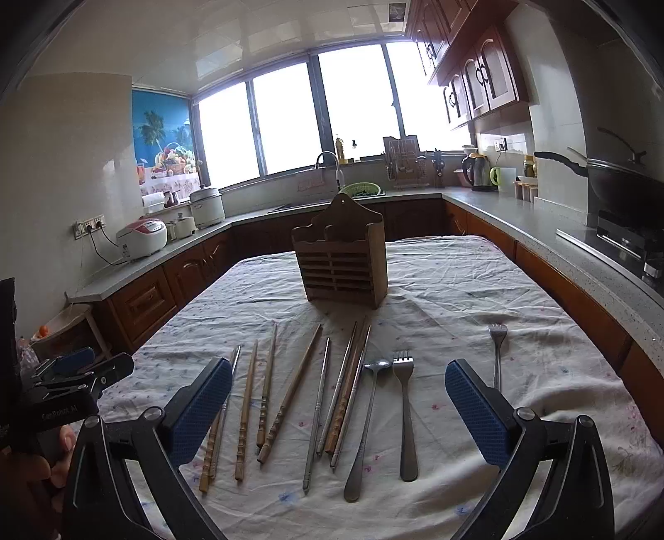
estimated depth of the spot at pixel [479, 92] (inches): 37.5
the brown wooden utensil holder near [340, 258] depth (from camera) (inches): 16.4
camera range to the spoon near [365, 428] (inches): 8.6
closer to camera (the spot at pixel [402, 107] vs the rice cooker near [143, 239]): rice cooker near [143, 239]
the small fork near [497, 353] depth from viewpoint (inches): 10.4
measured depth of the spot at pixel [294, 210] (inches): 62.6
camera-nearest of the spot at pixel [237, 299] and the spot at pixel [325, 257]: spot at pixel [325, 257]
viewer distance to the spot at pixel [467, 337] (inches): 12.2
